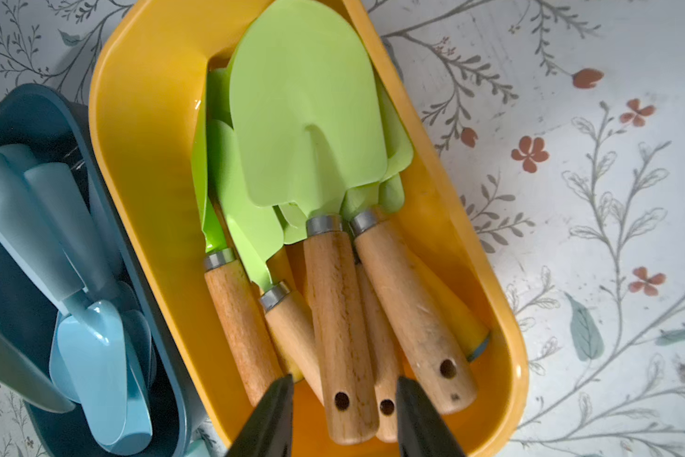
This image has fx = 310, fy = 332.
- Work out where to send the fingers, relative to themselves, to reach the green shovels at 306,107.
- 2.1cm left, 6.4cm up, 9.4cm forward
